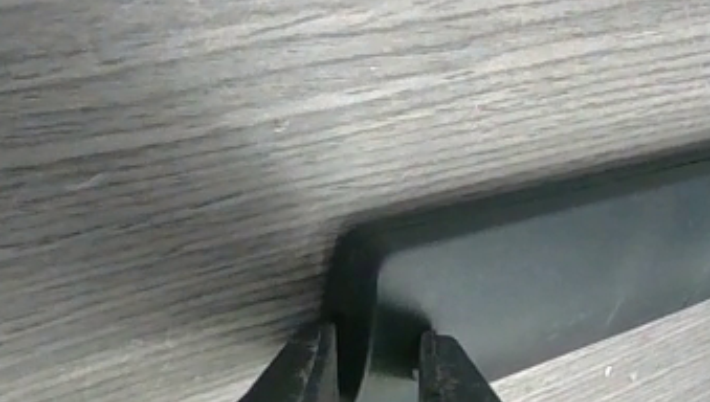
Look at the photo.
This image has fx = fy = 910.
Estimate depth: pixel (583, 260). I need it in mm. 170 millimetres
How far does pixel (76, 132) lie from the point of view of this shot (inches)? 4.3 inches
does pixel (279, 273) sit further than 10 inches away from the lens No
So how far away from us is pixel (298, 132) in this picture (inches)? 5.0 inches
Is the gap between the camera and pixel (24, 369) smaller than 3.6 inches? No
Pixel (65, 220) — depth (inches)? 4.5 inches
